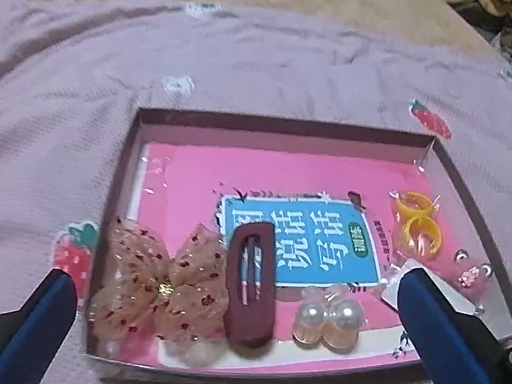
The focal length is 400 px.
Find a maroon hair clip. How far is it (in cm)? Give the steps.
Pixel: (250, 291)
Edge pixels: (225, 286), (275, 288)
Size in the image = √((275 − 225)² + (288 − 286)²) = 50 px
True size ≈ 3.2 cm
Distance from the camera = focal length × true size / size in the image = 400 × 3.2 / 50 = 25.6 cm
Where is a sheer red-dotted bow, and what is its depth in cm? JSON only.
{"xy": [161, 288], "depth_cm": 23.3}
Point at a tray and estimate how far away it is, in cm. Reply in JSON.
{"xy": [386, 174], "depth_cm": 37.8}
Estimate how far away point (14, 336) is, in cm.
7.3
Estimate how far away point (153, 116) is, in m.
0.35
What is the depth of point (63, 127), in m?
0.35
